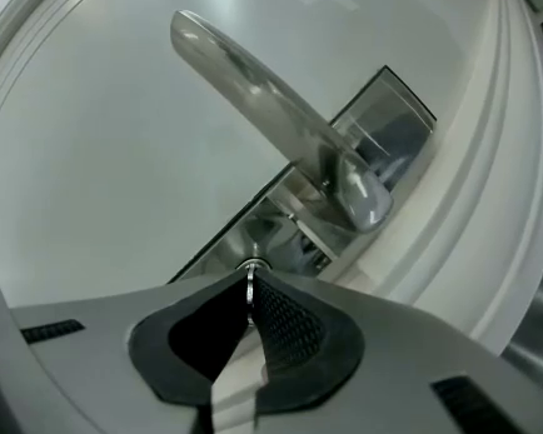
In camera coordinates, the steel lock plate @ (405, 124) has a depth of 12 cm.
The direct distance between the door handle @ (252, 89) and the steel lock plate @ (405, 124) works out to 14 cm.
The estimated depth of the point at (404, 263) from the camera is 11 cm.
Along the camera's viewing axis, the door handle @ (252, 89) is 6 cm out.
